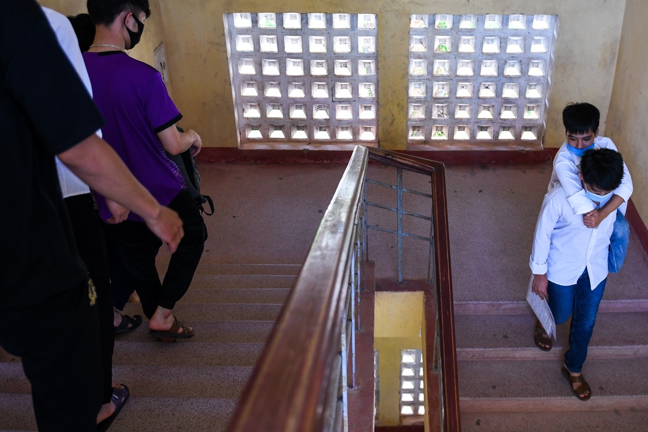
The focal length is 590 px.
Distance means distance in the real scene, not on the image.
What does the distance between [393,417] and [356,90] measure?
13.6ft

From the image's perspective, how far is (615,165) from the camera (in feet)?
8.49

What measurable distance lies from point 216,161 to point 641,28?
393 centimetres

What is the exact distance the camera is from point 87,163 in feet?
4.14

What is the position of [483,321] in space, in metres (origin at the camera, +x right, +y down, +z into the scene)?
(1.07, 0.71, 3.92)

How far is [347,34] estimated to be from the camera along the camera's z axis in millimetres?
5196

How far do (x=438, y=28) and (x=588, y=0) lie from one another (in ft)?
4.21

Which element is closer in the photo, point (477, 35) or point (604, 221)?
point (604, 221)

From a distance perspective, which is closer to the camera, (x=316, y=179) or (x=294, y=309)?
(x=294, y=309)

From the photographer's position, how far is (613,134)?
4.95 m

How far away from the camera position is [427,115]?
5502mm

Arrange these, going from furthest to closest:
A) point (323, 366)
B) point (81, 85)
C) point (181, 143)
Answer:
point (181, 143) > point (81, 85) > point (323, 366)

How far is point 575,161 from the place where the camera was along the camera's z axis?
112 inches

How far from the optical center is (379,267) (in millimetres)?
4136

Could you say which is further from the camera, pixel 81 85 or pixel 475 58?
pixel 475 58

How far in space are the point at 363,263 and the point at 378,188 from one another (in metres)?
2.12

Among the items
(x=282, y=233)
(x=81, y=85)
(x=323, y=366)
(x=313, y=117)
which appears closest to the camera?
(x=323, y=366)

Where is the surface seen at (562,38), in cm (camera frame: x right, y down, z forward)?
(208, -155, 494)

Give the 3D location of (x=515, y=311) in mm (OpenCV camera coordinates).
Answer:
(1300, 648, 3930)

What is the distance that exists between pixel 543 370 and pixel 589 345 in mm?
361

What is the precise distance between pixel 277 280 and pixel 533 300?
158cm

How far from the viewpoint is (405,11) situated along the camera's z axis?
4972 mm

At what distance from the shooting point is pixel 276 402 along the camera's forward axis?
0.82 metres
